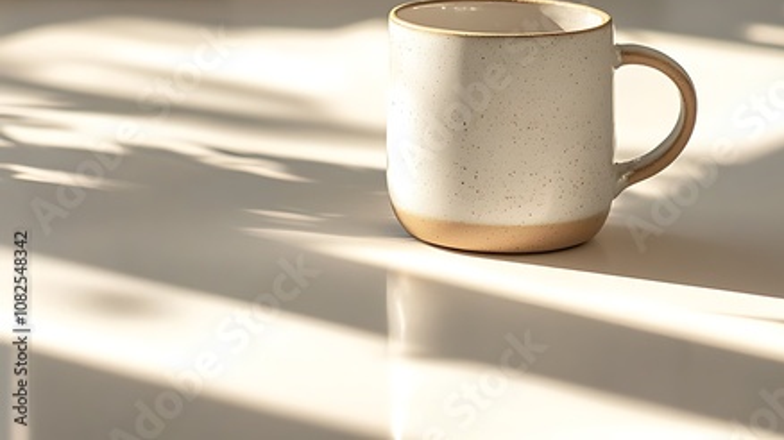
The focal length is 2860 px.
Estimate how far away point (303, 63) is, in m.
1.48
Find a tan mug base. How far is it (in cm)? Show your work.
Position in the image: (500, 235)
Opposite edges: (398, 220), (593, 236)
Apparent size = √((593 − 398)² + (236 − 220)²) = 196 px
Real size ≈ 7.7 cm
Distance from the camera = focal length × real size / apparent size = 2860 × 7.7 / 196 = 112.4 cm
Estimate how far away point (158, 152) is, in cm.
127.9
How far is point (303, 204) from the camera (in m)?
1.20
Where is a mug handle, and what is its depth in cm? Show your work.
Position in the image: (681, 126)
Opposite edges: (648, 177), (663, 54)
Apparent size = √((663 − 648)² + (177 − 54)²) = 124 px
Real size ≈ 5.0 cm
Distance from the camera = focal length × real size / apparent size = 2860 × 5.0 / 124 = 115.3 cm
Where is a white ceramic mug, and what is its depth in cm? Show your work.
Position in the image: (512, 122)
Opposite edges: (391, 115), (691, 133)
Apparent size = √((691 − 391)² + (133 − 115)²) = 301 px
Real size ≈ 11.7 cm
Distance from the camera = focal length × real size / apparent size = 2860 × 11.7 / 301 = 111.2 cm
